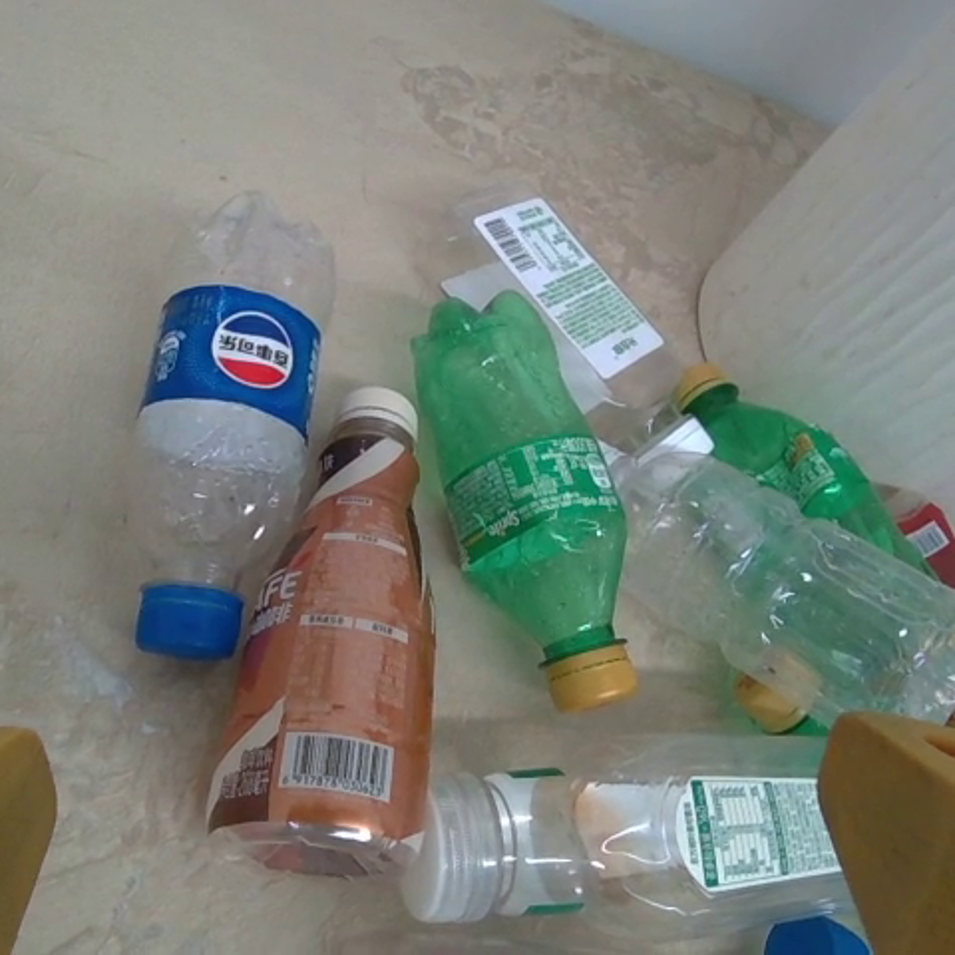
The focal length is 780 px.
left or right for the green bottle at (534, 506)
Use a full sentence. The green bottle at (534, 506) lies to the gripper's right.
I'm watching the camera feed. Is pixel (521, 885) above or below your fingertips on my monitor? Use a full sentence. In the frame, pixel (521, 885) is below the fingertips.
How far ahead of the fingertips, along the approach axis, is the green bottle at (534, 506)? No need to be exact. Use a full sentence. In the pointing direction, the distance still to close between the jaws and the green bottle at (534, 506) is 164 mm.
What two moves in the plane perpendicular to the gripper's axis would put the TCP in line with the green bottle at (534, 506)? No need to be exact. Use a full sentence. The alignment correction needed for the green bottle at (534, 506) in the gripper's own frame is 36 mm to the right and 55 mm down.
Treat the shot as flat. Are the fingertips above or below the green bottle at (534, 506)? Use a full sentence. The fingertips appear below the green bottle at (534, 506) in the shot.
